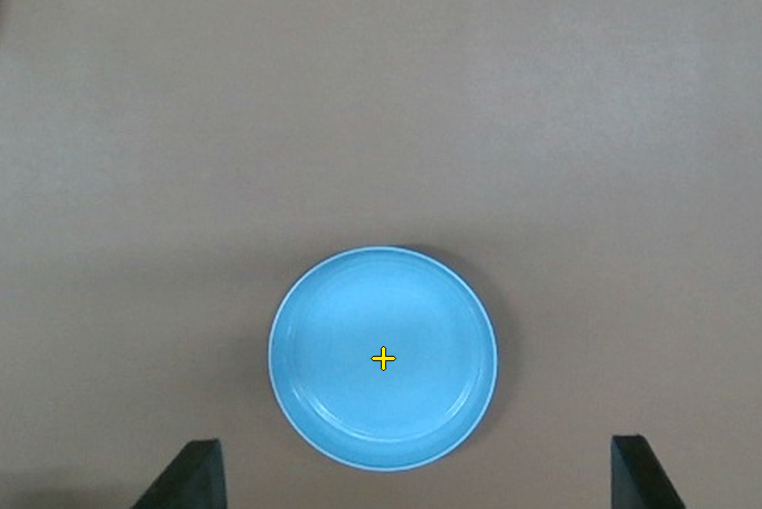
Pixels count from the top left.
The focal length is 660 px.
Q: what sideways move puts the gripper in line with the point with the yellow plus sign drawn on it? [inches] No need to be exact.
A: left: 2
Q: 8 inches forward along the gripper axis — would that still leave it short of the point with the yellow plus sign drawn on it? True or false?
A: true
